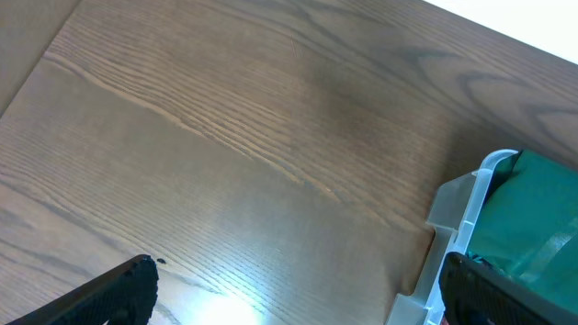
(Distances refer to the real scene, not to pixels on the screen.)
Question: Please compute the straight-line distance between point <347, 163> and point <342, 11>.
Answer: About 0.250m.

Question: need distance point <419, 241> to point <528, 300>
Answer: About 0.387m.

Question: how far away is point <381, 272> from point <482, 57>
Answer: About 0.366m.

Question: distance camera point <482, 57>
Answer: About 0.461m.

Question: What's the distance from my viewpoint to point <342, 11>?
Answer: About 0.480m.

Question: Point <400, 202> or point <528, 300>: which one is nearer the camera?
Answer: Point <528, 300>.

